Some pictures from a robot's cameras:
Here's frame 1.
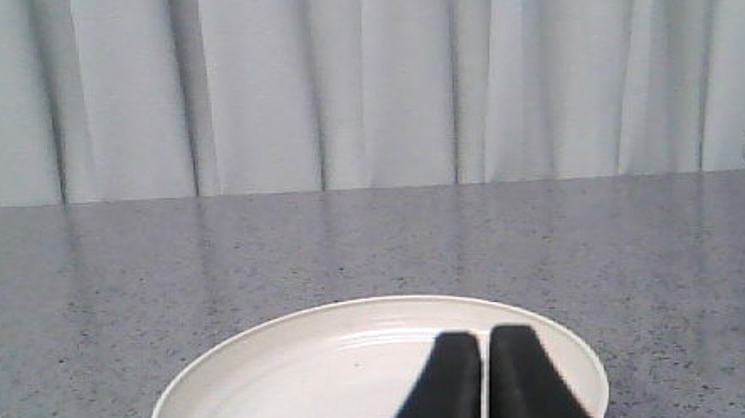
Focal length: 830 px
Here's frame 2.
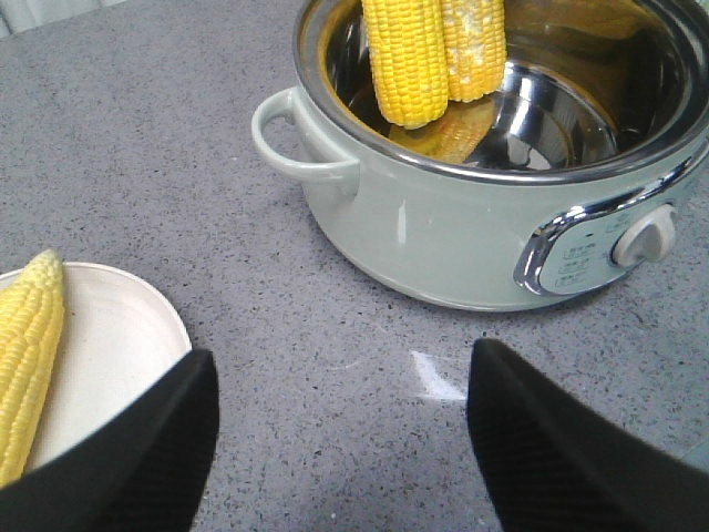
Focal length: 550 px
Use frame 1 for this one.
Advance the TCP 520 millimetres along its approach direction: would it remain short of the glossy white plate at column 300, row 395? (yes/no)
No
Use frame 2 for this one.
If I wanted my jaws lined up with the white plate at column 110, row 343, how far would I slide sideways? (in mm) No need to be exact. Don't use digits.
Left: one hundred forty-two millimetres
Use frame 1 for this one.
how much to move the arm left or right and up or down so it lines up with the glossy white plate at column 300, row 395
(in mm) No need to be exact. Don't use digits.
Left: eighty-three millimetres and down: one hundred seventy-two millimetres
